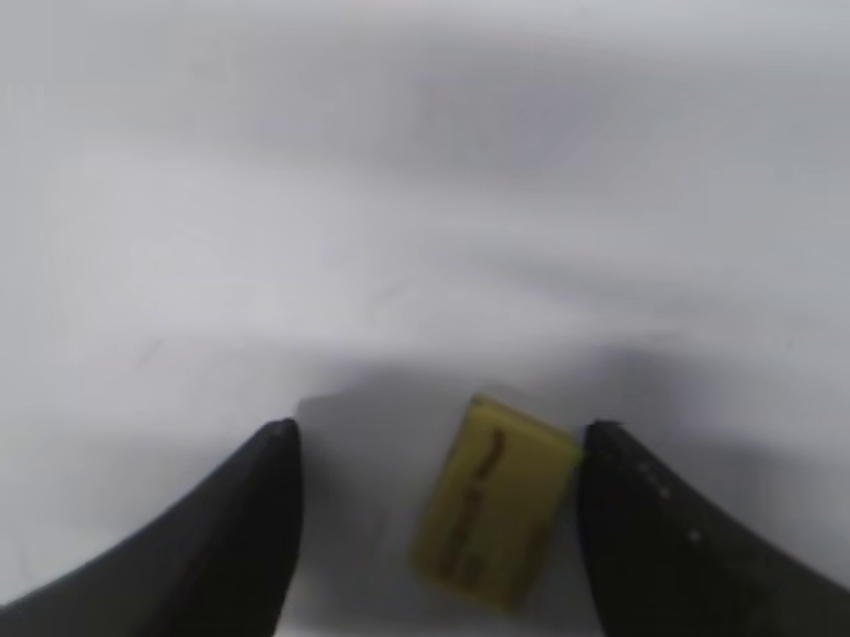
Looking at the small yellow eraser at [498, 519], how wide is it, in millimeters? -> Just about 21 millimeters.
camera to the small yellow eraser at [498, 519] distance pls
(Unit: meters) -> Around 0.114 meters.
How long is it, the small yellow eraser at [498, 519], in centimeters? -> Around 3.3 centimeters, longest side.
